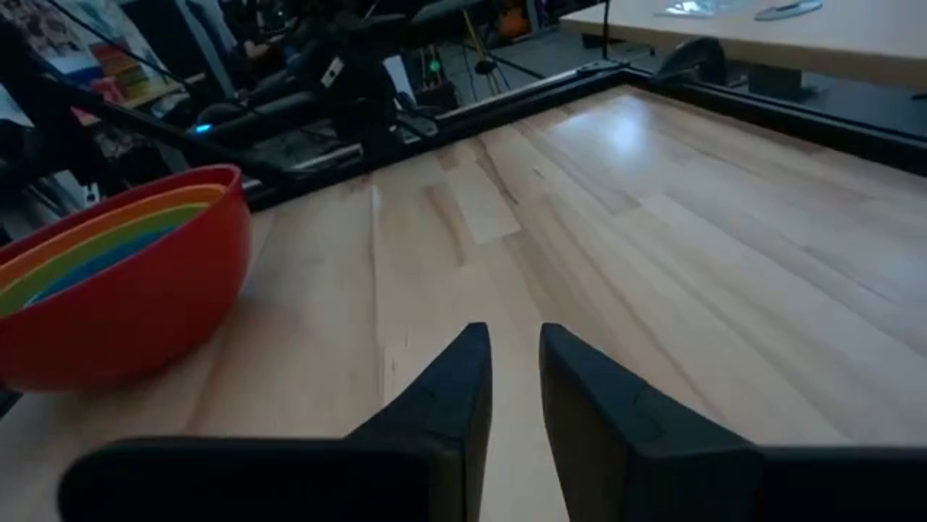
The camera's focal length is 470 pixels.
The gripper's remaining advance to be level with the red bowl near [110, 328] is 0.18 m.
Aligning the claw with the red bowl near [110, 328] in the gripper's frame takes 0.25 m to the left and 0.10 m down.
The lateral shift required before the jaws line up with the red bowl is 0.25 m to the left.
